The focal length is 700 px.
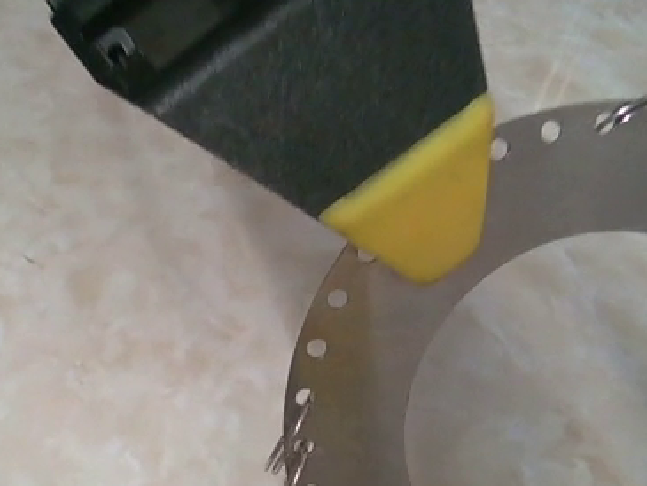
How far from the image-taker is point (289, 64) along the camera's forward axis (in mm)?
114

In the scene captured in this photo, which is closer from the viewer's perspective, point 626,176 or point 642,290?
point 626,176

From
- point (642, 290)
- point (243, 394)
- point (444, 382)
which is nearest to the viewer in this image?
point (243, 394)

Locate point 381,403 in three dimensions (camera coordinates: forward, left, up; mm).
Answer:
(152, -13, -35)

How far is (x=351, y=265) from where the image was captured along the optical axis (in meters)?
0.146

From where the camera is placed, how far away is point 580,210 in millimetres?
152

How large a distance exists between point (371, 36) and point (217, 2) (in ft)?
0.086

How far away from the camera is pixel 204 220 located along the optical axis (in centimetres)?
35.0

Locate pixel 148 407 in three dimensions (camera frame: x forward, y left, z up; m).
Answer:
(0.267, 0.070, -0.065)

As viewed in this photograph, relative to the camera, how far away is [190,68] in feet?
0.371

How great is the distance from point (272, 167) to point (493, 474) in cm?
20.0

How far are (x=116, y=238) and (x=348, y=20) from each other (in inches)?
9.55

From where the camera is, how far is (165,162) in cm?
37.8

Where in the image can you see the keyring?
[369,389]

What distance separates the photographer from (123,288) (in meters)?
0.309

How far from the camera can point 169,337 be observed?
294 mm

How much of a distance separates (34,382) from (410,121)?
210 mm

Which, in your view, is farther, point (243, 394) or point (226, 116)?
point (243, 394)
